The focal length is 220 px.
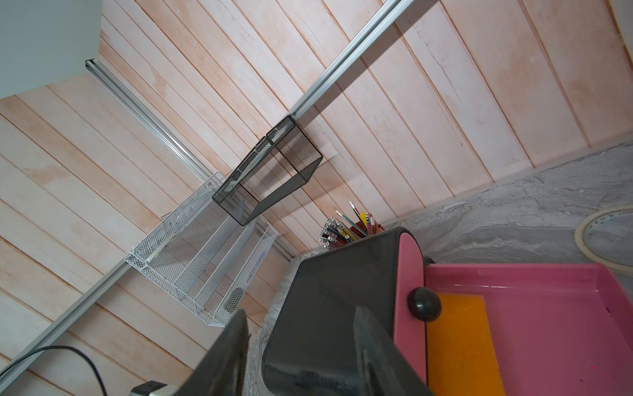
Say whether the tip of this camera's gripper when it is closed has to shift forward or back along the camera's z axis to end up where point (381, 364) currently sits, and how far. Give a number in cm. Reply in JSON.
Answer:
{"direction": "back", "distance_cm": 3.2}

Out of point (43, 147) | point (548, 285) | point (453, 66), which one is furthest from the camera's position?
point (43, 147)

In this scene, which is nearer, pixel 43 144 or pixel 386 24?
pixel 386 24

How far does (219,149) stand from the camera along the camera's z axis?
2.576 ft

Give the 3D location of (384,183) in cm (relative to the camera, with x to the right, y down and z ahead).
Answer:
(22.1, -3.0, 60.3)

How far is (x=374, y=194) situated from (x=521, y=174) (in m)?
0.30

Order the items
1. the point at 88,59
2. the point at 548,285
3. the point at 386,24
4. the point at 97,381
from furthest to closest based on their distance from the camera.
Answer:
1. the point at 88,59
2. the point at 97,381
3. the point at 386,24
4. the point at 548,285

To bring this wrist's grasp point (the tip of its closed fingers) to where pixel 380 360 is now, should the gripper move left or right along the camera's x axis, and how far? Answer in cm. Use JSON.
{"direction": "right", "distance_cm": 2.2}

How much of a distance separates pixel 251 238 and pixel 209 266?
0.543ft

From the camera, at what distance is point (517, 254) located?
339 millimetres

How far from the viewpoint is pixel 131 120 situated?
2.555 feet

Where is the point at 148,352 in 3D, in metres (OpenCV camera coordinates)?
(-0.413, 0.391, 0.589)

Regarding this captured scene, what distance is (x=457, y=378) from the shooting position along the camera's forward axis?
0.22m

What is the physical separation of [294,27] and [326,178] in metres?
0.36

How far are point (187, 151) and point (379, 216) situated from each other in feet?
2.38

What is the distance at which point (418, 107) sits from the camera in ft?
1.53

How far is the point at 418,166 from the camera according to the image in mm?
536

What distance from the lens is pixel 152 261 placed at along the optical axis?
565 millimetres

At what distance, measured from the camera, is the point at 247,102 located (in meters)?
0.64

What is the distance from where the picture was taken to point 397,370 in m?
0.06

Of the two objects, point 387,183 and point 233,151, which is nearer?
point 387,183

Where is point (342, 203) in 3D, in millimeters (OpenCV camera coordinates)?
(122, 24, 703)

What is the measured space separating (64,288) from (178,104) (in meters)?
0.56

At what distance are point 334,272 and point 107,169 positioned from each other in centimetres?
77.0

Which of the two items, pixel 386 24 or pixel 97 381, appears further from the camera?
pixel 97 381

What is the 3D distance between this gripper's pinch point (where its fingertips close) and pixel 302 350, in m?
0.20

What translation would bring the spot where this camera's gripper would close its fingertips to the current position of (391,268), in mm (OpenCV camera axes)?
(98, 26, 154)
